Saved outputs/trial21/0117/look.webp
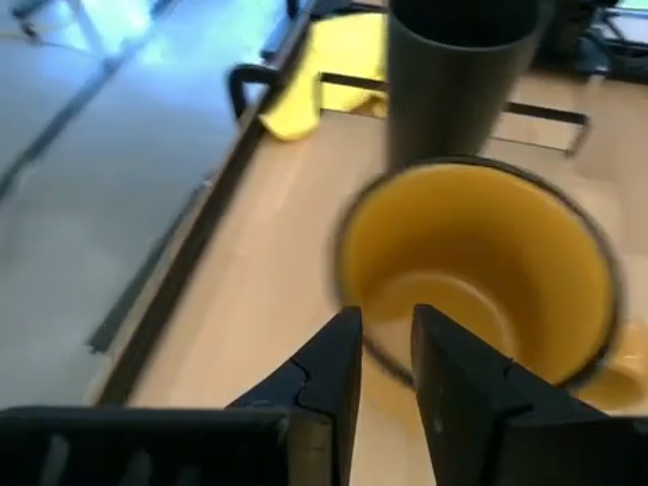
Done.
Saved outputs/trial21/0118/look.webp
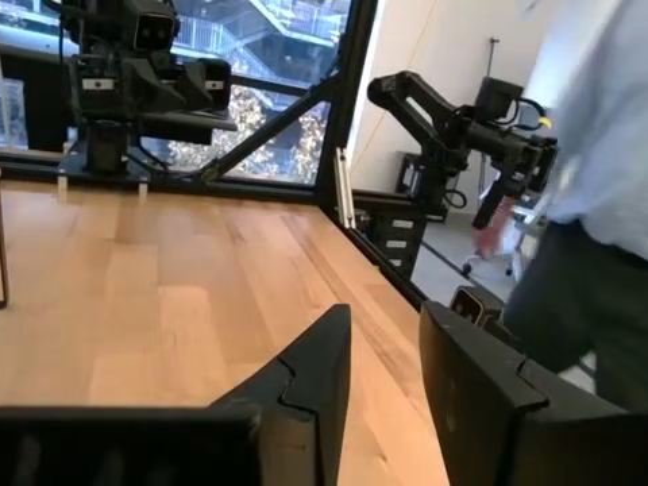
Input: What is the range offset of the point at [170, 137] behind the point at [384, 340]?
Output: Relative to the camera, the point at [170, 137] is deeper than the point at [384, 340] by 55.5cm.
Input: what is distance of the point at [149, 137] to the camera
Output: The point at [149, 137] lies at roughly 98.7cm from the camera.
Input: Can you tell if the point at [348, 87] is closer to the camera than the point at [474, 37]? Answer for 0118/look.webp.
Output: yes
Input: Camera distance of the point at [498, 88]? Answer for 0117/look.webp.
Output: The picture puts the point at [498, 88] at a depth of 21.7cm.
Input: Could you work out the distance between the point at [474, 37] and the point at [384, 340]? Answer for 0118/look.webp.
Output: Measured point to point, the point at [474, 37] and the point at [384, 340] are 312.5cm apart.
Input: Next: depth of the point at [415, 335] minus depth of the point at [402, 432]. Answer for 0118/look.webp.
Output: With the point at [402, 432] set to zero depth, the point at [415, 335] sits at 13.5cm.
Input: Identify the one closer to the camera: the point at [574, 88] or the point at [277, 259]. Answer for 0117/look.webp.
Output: Between the point at [574, 88] and the point at [277, 259], the one closer to the camera is the point at [277, 259].
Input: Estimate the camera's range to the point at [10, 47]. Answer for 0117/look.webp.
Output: The point at [10, 47] has a depth from the camera of 213.4cm.
